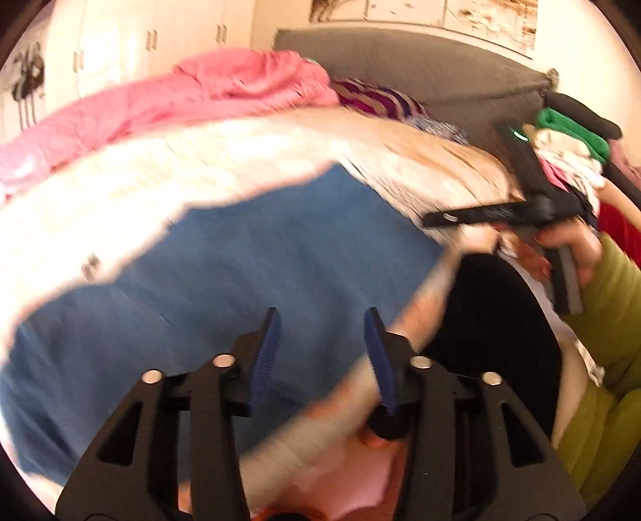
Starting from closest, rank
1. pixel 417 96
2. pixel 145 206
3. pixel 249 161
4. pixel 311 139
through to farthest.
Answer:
pixel 145 206, pixel 249 161, pixel 311 139, pixel 417 96

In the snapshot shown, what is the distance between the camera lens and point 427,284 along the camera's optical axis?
233 millimetres

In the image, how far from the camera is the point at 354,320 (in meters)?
0.18

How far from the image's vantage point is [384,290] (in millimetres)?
204

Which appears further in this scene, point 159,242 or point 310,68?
point 310,68

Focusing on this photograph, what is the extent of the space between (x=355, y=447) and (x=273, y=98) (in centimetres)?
113.2

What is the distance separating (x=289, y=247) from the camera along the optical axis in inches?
8.68

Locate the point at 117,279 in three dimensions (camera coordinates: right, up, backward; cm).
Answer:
(-17.3, -2.0, -15.8)

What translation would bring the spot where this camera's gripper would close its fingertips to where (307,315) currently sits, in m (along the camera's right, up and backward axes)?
(-0.009, -0.008, -0.043)

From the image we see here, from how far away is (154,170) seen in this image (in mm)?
339

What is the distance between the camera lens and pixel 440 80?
37.73 inches

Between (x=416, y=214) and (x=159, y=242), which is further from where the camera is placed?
(x=416, y=214)

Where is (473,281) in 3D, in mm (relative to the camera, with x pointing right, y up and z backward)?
(180, -30, -250)

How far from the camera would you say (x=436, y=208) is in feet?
1.11

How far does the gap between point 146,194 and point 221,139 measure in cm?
25.7

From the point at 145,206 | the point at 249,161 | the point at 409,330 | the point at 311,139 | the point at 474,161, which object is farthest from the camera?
the point at 474,161

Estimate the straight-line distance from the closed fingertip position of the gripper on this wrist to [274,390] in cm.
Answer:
5.4

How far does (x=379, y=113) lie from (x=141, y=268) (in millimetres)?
1132

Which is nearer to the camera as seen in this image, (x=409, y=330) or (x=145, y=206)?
(x=409, y=330)

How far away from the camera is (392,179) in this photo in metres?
0.39

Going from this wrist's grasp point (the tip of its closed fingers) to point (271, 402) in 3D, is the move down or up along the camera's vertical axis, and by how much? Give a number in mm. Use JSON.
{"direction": "down", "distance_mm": 52}

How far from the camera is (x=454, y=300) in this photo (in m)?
0.24

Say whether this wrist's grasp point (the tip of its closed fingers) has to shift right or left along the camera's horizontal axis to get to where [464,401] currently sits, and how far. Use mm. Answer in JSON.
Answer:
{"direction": "right", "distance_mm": 45}

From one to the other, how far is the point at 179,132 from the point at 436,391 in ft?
2.18

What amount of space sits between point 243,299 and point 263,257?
47 mm

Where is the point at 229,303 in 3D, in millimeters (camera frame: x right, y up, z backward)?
(-65, -34, -168)

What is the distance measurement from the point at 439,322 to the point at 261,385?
0.674 ft
